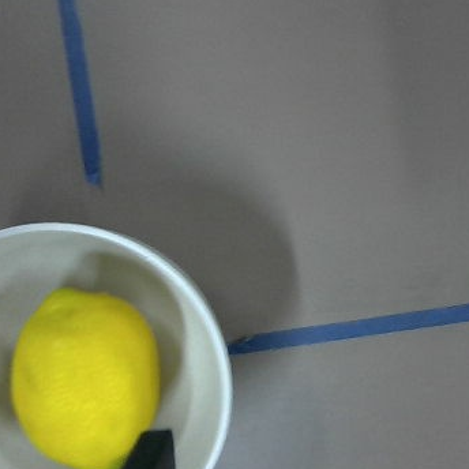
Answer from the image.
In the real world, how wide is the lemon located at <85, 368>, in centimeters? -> 6.6 cm
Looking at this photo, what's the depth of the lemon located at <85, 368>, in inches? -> 11.3 in
